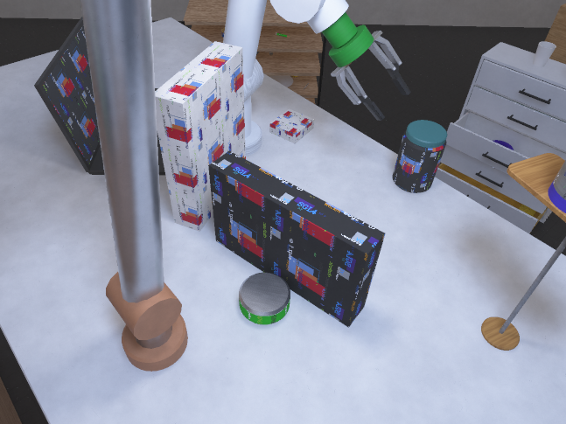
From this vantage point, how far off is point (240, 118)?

899 mm

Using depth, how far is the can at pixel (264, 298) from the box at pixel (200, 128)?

300 mm

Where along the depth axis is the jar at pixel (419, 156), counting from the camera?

907 mm

